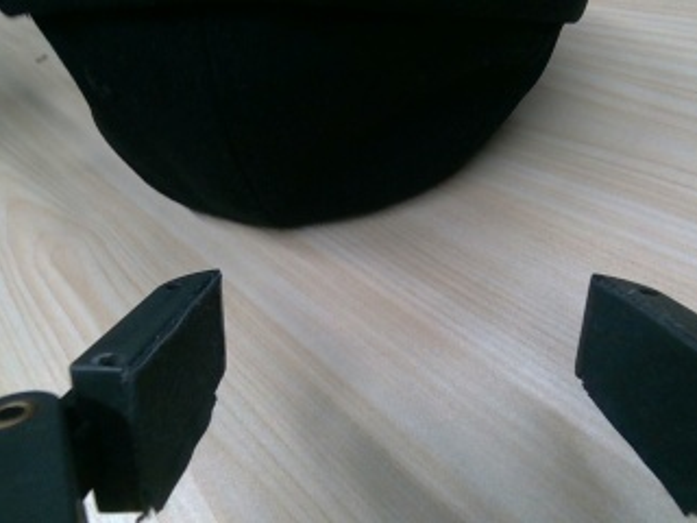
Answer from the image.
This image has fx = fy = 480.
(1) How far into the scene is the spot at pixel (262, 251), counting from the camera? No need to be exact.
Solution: 7in
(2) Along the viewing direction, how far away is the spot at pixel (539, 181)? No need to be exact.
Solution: 6in
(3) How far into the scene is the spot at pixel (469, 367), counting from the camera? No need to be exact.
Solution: 5in
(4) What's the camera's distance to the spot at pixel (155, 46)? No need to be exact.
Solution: 5in
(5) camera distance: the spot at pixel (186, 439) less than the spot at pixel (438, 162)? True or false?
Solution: true
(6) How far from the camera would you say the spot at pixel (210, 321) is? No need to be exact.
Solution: 3in
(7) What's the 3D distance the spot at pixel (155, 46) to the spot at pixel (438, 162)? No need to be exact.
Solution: 4in
